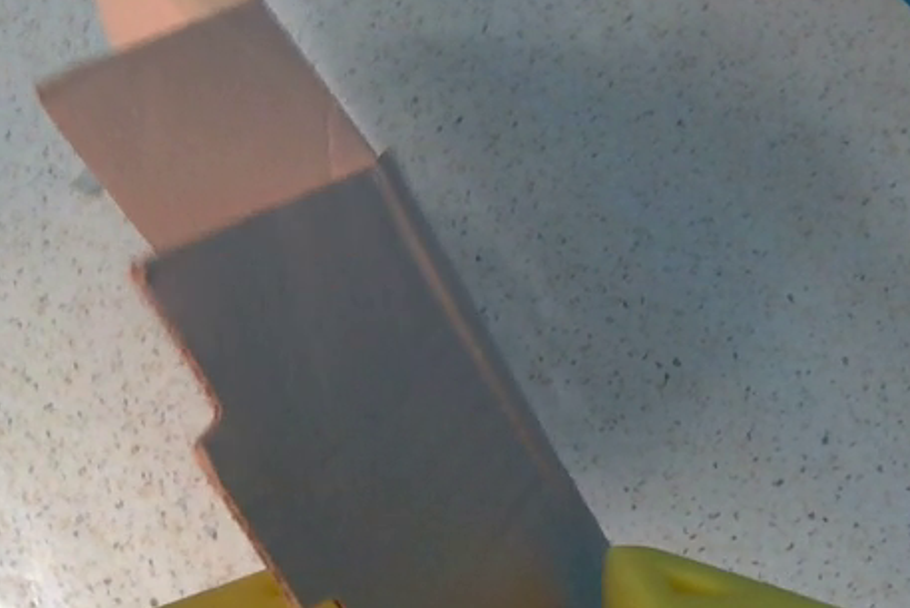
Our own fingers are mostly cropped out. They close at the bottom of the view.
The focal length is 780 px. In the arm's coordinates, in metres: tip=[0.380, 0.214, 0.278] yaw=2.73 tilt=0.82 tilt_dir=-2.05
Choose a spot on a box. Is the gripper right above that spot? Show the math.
Box: pixel (357, 385)
Where the gripper would land: (488, 583)
Gap right in the picture ~ -0.015 m
Gap up in the picture ~ 0.019 m
Picture right, in the arm's axes = (cos(yaw), sin(yaw)) = (cos(2.73), sin(2.73)) = (-0.916, 0.400)
Picture up, in the arm's axes = (-sin(yaw), cos(yaw)) = (-0.400, -0.916)
Move = gap right * picture right + gap up * picture up = -0.015 * (-0.916, 0.400) + 0.019 * (-0.400, -0.916) = (0.006, -0.023) m
Target = tip + move = (0.380, 0.214) + (0.006, -0.023) = (0.386, 0.191) m
Distance to move = sqrt(0.006**2 + (-0.023)**2) = 0.024 m
Lined up (within 0.02 m)? 0.024 >= 0.02, so no
